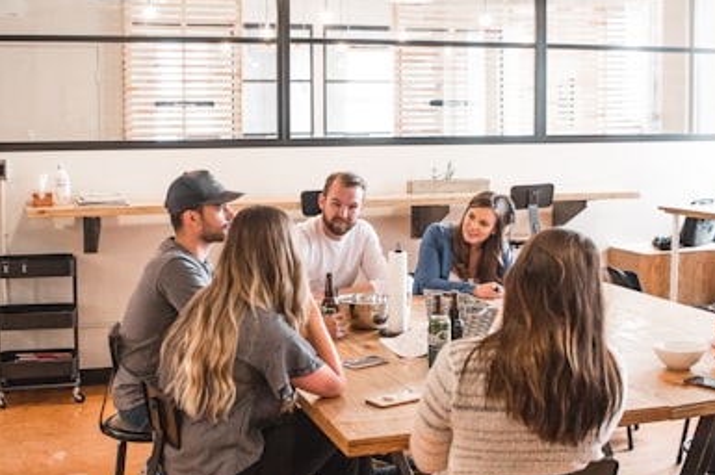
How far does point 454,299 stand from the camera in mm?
3748

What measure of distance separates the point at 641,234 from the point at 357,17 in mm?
2461

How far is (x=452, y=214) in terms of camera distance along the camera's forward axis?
7.45 metres

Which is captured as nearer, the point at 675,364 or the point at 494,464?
the point at 494,464

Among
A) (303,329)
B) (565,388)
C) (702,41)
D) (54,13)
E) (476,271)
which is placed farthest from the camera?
(702,41)

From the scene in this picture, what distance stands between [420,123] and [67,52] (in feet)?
6.96

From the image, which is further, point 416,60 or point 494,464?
point 416,60

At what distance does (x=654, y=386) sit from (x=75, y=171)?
4.33 meters

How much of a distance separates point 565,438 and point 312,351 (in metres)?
0.84

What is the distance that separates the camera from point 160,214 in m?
6.59

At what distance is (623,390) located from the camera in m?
2.54

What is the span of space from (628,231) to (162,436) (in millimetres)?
5437

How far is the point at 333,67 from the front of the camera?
7.12 metres

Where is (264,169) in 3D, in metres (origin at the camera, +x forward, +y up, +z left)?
(6.97, 0.39, 0.54)

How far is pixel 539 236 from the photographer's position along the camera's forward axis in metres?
2.55

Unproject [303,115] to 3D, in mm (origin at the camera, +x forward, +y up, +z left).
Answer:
(7079, 715, 315)

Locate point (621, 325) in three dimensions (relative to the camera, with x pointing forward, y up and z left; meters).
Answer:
(4.00, -0.30, -0.89)

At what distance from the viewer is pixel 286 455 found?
307cm

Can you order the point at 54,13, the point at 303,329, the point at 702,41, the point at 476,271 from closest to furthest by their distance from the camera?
1. the point at 303,329
2. the point at 476,271
3. the point at 54,13
4. the point at 702,41

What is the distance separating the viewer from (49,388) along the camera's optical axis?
6.50 metres

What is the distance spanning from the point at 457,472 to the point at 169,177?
460 centimetres

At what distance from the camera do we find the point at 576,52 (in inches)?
302

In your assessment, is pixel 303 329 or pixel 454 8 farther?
pixel 454 8
